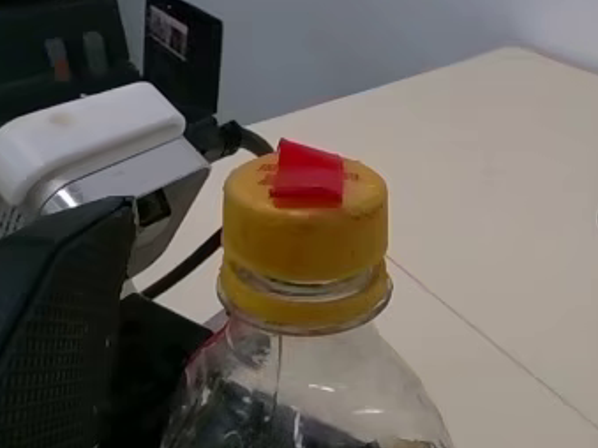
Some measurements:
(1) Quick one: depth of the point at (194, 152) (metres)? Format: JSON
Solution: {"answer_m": 0.15}
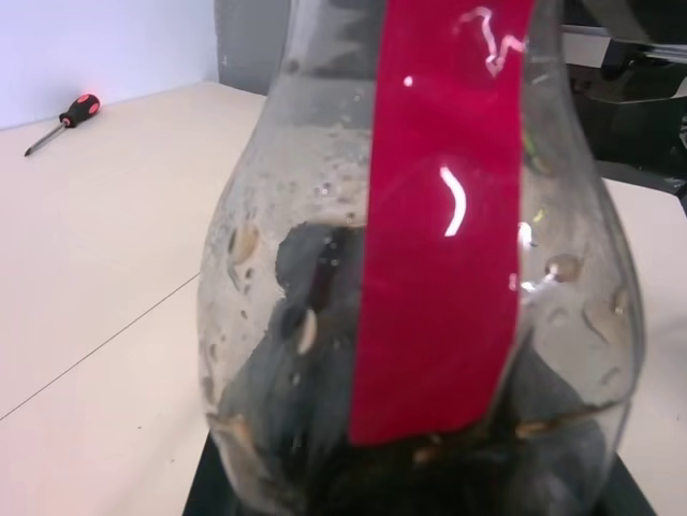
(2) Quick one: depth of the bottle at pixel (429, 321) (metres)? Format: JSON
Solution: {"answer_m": 0.07}
